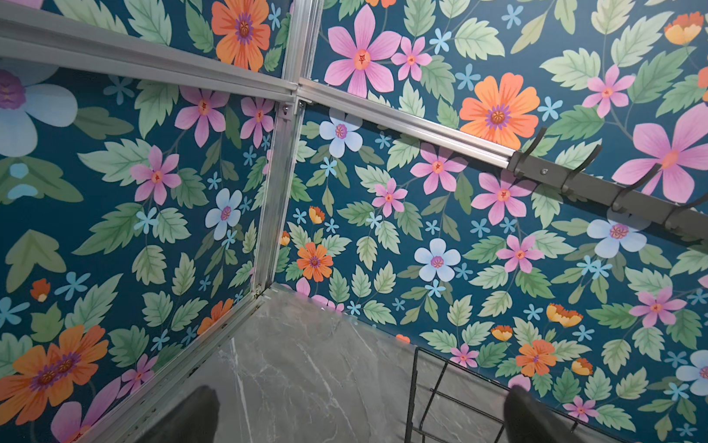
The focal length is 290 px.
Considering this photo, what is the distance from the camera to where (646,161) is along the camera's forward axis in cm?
43.4

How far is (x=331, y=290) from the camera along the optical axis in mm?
663

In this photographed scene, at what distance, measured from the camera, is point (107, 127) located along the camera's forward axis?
0.980ft

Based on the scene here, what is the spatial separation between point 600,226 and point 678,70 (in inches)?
8.62

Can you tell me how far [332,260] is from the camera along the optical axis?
64.3cm

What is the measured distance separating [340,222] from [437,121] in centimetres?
26.1

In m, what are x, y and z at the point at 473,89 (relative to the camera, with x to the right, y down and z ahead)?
(0.194, -0.200, 0.479)

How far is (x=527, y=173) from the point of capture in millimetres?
453

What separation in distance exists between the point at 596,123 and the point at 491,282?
296 mm

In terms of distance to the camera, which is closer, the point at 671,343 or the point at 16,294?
the point at 16,294

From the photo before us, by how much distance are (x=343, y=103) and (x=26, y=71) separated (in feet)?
1.255

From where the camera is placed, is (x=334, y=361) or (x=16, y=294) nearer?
(x=16, y=294)

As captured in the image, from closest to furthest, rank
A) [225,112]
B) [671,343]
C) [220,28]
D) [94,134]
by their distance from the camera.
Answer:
[94,134], [220,28], [225,112], [671,343]

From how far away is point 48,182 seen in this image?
0.877ft

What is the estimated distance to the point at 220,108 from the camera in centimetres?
42.9

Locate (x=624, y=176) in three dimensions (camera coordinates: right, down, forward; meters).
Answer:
(0.424, -0.065, 0.447)

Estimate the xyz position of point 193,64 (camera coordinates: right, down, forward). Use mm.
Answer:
(-171, -156, 327)

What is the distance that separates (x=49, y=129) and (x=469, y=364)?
2.345 ft

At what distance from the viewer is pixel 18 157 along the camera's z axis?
0.243 meters

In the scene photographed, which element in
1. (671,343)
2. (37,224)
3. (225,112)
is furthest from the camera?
(671,343)

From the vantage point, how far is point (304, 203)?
629 millimetres

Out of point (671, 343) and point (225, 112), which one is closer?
point (225, 112)

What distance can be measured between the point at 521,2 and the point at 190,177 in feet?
1.733
